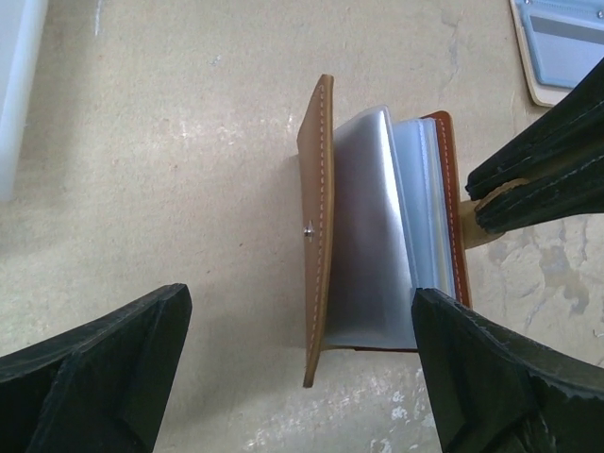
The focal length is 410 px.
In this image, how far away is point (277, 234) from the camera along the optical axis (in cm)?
20.5

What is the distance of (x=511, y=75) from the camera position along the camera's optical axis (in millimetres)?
269

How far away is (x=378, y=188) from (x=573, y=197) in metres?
0.069

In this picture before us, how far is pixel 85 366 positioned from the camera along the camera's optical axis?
0.084 meters

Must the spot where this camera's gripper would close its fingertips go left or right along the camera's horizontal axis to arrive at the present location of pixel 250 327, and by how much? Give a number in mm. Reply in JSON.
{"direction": "left", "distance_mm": 23}

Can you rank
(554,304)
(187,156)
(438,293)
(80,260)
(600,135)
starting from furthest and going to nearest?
(554,304) > (187,156) > (80,260) > (438,293) > (600,135)

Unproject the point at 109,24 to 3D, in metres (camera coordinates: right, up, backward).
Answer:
(-0.093, 0.098, -0.200)

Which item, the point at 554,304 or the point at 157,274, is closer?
the point at 157,274

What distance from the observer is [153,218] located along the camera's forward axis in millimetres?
190

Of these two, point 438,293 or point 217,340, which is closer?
point 438,293

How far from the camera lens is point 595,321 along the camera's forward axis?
0.254 metres

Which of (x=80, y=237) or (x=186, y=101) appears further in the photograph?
(x=186, y=101)

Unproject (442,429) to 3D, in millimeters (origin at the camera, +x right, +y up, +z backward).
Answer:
(41, -59, -114)

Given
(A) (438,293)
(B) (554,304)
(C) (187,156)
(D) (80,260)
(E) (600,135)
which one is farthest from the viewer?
(B) (554,304)

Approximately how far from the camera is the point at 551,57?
270mm

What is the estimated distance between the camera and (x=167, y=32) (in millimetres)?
207

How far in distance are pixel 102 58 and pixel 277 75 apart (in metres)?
0.085

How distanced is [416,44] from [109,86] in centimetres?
17.8

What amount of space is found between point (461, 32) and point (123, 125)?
0.216 m

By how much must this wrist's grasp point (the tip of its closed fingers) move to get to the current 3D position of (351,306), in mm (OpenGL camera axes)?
(21, -8, -19)

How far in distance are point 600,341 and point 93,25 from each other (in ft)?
1.129

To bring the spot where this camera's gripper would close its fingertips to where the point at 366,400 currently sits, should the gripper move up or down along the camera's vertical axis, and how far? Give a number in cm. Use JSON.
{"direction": "down", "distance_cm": 6.3}

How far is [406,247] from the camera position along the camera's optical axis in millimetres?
155

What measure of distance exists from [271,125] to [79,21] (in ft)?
0.332

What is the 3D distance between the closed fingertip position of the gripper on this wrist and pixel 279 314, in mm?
54

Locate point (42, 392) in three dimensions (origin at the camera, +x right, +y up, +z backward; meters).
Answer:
(-0.045, -0.029, -0.071)

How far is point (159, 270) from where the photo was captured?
7.35 inches
